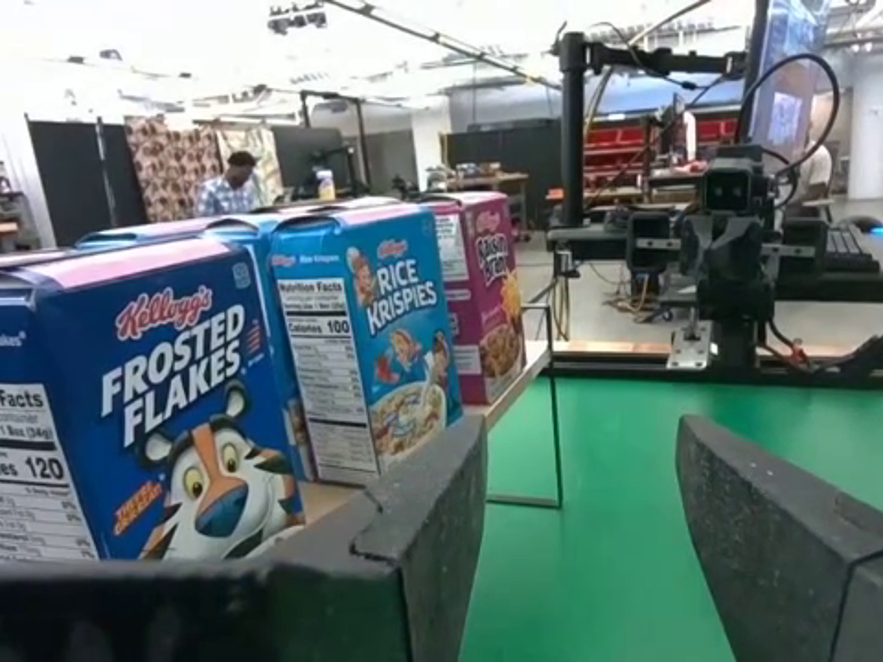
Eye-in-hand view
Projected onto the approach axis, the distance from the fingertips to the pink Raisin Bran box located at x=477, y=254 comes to 24.6cm.
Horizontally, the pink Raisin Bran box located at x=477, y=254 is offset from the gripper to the left.
